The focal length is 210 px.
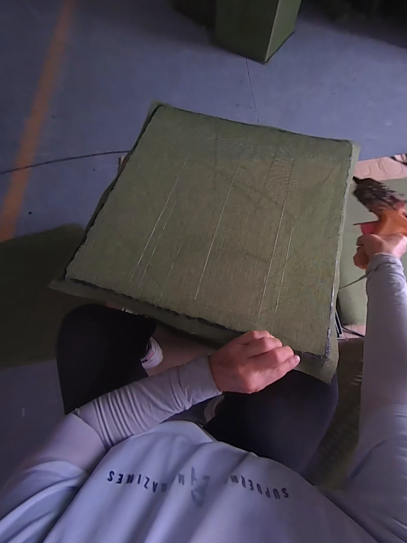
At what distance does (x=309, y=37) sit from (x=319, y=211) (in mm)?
1947

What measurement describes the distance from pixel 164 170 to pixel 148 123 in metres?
0.136

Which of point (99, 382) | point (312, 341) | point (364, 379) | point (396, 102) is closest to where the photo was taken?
point (312, 341)

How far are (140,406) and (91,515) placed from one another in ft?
0.421

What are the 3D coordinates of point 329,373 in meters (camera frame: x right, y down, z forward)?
(0.172, 0.140, 0.292)

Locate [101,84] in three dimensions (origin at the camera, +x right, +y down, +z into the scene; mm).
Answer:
(-637, -1166, 1327)

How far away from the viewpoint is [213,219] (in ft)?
1.177

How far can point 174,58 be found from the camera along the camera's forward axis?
1.360m

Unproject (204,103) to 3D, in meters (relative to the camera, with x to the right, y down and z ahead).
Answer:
(0.004, -0.975, 1.236)

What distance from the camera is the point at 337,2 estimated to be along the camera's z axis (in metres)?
1.451

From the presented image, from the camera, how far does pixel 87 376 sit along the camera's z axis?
0.415m

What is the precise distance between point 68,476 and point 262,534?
0.200 meters

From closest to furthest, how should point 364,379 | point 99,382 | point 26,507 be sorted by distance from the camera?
point 26,507 < point 364,379 < point 99,382

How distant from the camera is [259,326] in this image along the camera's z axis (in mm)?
303

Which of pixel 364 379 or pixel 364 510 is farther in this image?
pixel 364 379

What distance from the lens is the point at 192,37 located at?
144.4 centimetres

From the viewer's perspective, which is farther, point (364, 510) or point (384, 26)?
point (384, 26)

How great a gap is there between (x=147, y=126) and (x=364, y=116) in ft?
4.713

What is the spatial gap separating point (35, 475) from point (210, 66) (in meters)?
1.867

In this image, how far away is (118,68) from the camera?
136.5cm

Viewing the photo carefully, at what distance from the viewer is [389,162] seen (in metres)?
1.108

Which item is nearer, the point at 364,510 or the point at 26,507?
the point at 26,507

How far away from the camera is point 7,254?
664 millimetres
